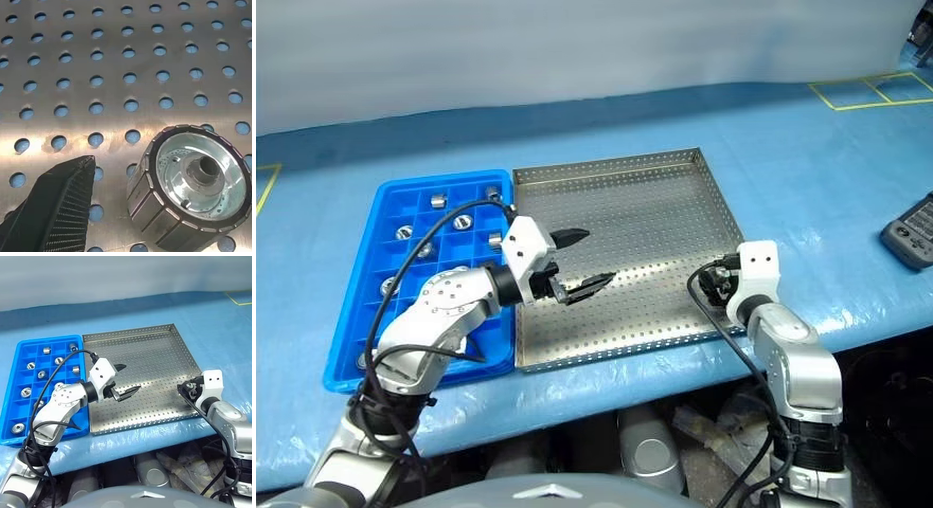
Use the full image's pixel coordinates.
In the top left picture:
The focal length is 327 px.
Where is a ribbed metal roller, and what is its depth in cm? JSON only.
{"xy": [191, 189], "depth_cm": 10.0}
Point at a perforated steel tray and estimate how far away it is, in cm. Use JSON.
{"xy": [137, 30], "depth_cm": 17.7}
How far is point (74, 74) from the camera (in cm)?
16.2
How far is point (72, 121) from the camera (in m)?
0.149
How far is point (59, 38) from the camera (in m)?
0.174
